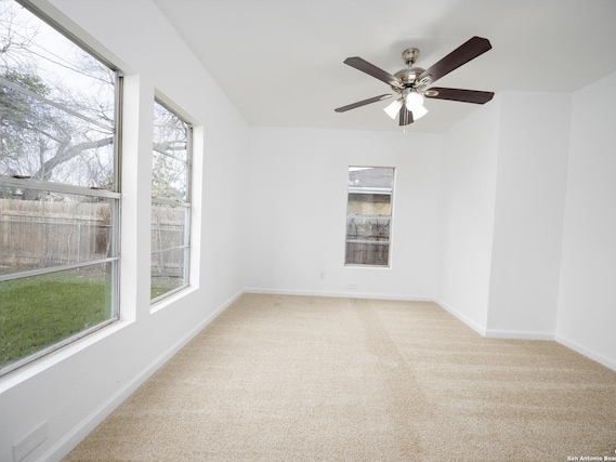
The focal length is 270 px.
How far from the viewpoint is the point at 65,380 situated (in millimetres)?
1390

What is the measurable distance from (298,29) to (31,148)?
1890 millimetres

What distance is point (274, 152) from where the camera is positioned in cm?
459

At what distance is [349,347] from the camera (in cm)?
271

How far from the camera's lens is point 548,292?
2.99 m

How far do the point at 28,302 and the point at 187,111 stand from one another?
187cm

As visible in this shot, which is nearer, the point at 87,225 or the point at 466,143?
the point at 87,225

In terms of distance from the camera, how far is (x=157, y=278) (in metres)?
2.38

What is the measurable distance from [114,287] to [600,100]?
457 centimetres

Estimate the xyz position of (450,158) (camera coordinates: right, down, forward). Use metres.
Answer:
(2.22, -1.12, 4.14)

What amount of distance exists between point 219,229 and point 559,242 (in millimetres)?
3944

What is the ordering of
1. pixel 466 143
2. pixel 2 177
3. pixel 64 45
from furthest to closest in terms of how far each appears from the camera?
pixel 466 143, pixel 64 45, pixel 2 177

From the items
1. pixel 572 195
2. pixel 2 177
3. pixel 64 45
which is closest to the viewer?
pixel 2 177

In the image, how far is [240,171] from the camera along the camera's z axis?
168 inches

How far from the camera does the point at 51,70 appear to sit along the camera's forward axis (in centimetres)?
141

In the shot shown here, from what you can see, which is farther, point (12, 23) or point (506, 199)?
point (506, 199)

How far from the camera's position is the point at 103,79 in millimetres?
1730

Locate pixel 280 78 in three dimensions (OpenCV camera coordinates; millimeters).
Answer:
(-282, -1629, 2901)

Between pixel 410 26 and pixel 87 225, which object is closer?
pixel 87 225

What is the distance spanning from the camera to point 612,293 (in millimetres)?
2387

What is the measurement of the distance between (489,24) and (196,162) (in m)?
2.78

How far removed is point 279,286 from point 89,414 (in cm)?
318

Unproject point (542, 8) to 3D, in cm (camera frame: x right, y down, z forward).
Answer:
(158, -149, 177)
